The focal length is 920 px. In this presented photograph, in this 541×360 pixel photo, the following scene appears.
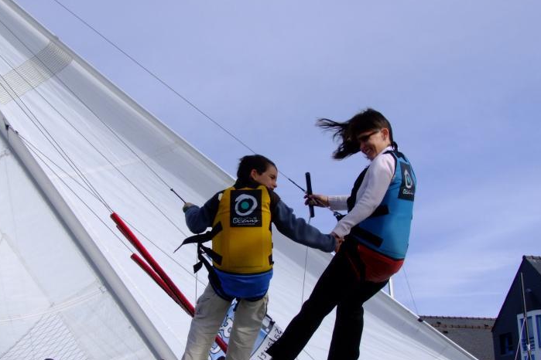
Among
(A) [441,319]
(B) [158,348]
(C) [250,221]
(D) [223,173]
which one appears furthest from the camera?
(A) [441,319]

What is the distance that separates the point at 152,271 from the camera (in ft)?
23.1

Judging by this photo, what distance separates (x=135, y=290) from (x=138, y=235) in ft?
1.66

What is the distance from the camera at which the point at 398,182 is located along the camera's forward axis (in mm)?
5420

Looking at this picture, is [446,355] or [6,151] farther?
[6,151]

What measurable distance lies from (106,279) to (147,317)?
2.07 ft

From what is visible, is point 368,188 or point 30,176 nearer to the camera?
point 368,188

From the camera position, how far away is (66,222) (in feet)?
23.7

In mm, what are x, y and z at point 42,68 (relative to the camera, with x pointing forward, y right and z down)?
(8570, -2142, -1048)

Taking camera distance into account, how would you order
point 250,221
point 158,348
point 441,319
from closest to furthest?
1. point 250,221
2. point 158,348
3. point 441,319

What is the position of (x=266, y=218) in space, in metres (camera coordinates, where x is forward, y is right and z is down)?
(5.08, -0.02, 0.21)

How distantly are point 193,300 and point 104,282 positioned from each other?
828mm

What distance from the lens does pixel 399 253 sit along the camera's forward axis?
215 inches

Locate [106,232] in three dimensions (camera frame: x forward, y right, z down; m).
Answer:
(7.85, -1.42, 0.46)

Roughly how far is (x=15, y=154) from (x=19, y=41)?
1290mm

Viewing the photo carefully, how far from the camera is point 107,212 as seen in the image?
7795 mm

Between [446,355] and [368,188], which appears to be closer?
[368,188]

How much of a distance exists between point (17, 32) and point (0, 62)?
340 millimetres

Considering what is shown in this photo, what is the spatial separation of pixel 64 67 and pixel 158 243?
212 cm

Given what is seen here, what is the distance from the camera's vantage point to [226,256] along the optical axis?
503 centimetres

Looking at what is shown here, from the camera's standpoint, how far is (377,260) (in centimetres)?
543

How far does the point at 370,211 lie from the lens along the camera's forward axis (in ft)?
17.3

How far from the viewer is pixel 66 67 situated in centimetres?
842
